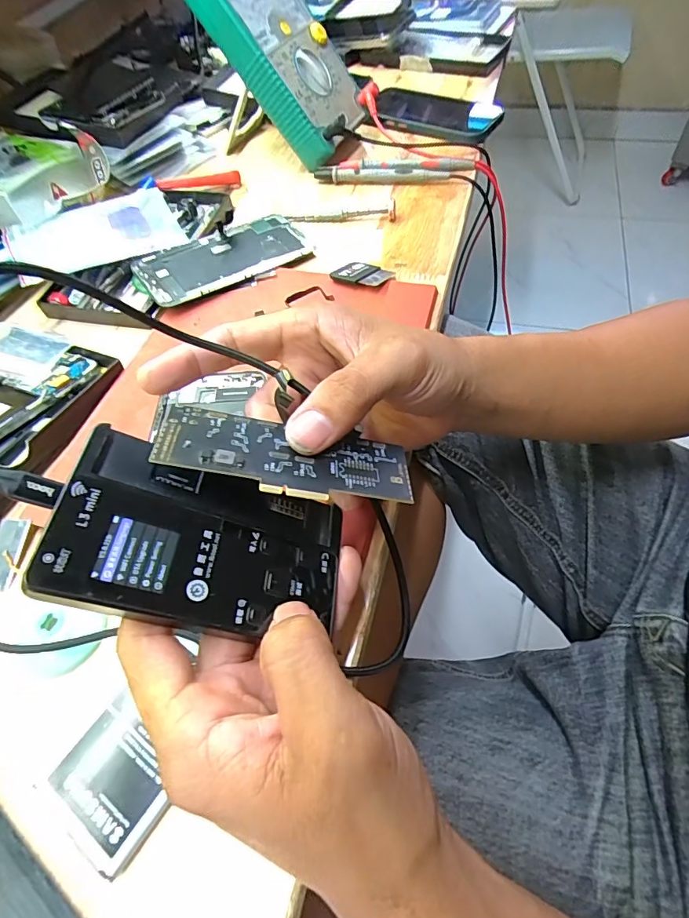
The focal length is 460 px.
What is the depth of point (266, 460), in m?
0.181
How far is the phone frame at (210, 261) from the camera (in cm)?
37.2
